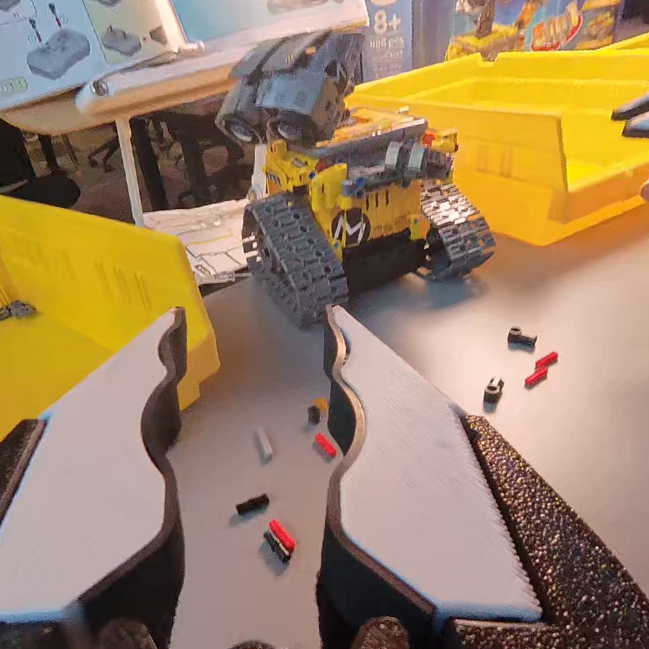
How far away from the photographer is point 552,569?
0.228ft

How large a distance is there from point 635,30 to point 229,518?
40.94 inches

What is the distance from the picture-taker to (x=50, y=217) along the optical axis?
33.8 centimetres

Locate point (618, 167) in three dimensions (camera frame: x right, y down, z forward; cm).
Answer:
(21.3, -11.3, 41.1)

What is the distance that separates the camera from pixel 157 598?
0.217 feet

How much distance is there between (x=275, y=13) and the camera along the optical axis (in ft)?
1.443

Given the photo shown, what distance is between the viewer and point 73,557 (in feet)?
0.205

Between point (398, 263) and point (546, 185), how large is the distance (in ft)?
0.398

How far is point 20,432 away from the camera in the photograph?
3.25 inches

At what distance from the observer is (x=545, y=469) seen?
0.239 metres

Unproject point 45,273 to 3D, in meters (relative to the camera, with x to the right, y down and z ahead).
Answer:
(-0.226, -0.040, 0.381)

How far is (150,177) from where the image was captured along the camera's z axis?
2010mm

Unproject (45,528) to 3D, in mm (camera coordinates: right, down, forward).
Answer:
(-41, 30, 66)

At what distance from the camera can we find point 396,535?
72mm
